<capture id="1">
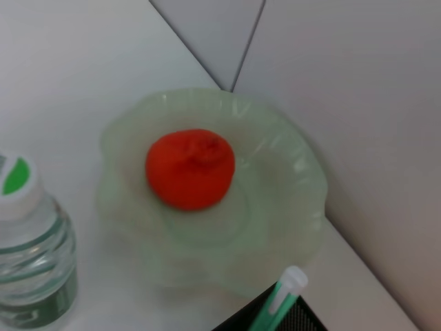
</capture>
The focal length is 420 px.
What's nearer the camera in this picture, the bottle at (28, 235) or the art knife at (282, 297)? the bottle
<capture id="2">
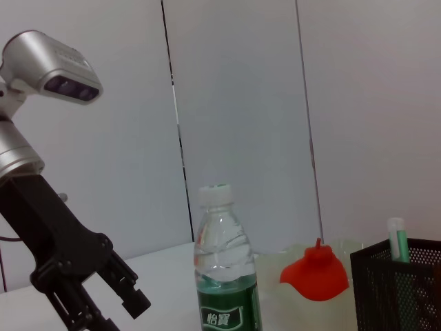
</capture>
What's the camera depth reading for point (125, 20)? 92.5 cm
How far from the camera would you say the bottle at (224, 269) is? 39.1 cm
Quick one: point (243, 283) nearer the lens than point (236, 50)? yes
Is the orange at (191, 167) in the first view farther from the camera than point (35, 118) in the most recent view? no
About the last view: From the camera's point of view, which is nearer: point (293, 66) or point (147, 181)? point (293, 66)
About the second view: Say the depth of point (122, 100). 91.8 cm
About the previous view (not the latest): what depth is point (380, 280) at 42.9 cm
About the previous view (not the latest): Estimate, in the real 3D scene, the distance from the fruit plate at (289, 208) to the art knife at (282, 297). 16.1 cm
